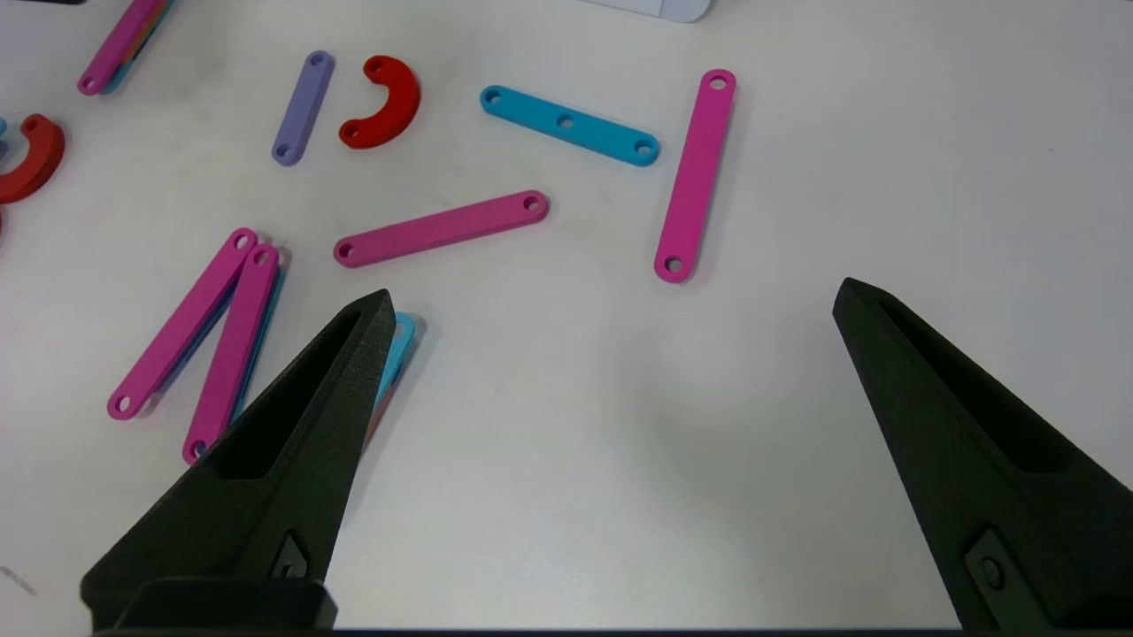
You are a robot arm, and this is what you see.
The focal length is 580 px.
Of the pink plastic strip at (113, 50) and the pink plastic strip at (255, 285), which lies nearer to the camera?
pink plastic strip at (255, 285)
